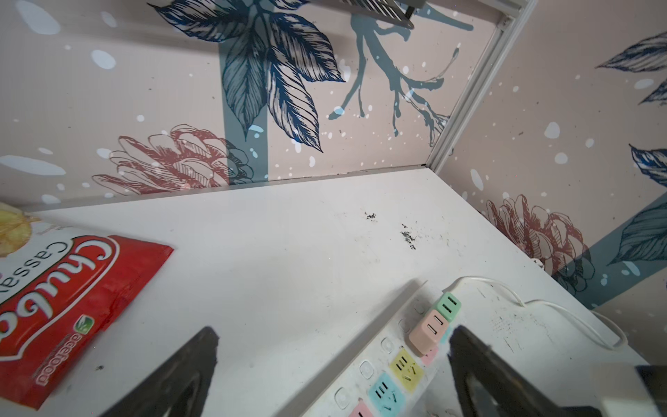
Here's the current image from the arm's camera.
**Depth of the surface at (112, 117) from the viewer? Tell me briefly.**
14.7 inches, roughly.

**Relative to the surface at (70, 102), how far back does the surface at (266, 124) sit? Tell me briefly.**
Approximately 6.1 inches.

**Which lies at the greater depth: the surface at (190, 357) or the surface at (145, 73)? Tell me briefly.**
Probably the surface at (145, 73).

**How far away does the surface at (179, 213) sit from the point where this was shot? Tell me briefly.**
16.5 inches.

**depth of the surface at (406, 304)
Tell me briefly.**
I'd say 14.1 inches.

